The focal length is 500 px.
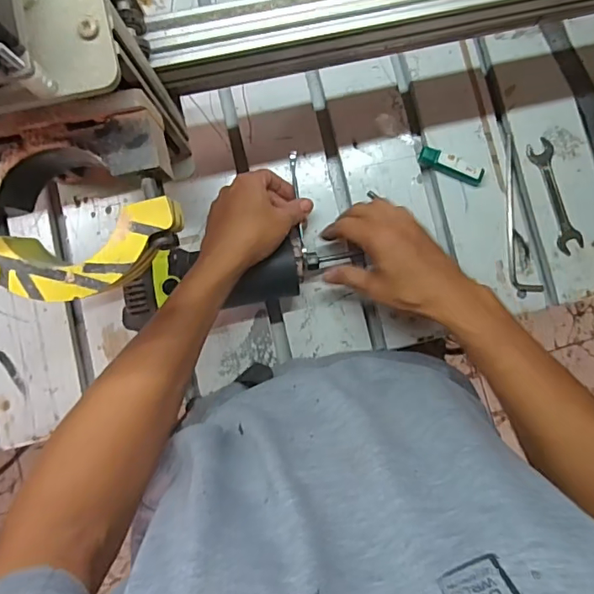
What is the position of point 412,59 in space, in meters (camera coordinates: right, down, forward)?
(0.138, -0.283, 0.555)

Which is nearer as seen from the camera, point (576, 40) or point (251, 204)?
point (251, 204)

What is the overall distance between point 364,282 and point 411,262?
0.050 m

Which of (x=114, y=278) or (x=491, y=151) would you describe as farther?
(x=491, y=151)

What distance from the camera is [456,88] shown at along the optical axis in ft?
1.820

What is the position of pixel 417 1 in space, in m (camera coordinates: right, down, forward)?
(0.091, -0.223, 0.344)

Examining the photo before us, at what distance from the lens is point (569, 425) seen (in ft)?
1.271

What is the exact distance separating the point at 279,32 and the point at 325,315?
0.308m

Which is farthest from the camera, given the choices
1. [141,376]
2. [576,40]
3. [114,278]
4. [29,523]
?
[576,40]

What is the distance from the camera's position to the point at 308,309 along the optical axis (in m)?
0.564

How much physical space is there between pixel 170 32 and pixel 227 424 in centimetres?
29.3

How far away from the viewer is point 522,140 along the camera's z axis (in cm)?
55.8

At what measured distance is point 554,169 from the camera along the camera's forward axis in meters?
0.560

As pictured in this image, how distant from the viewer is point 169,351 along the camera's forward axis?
15.79 inches

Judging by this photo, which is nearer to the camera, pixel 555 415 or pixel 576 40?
pixel 555 415

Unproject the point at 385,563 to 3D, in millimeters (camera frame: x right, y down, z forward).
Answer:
(42, 119, 249)

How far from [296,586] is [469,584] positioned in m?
0.070

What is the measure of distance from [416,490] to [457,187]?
1.251ft

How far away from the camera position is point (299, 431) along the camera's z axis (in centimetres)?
36.5

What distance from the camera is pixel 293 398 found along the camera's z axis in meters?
0.412

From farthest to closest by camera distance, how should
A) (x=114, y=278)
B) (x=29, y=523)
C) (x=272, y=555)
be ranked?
(x=29, y=523) → (x=114, y=278) → (x=272, y=555)

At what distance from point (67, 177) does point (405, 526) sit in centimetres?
37.3

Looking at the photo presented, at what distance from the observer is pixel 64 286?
0.931ft
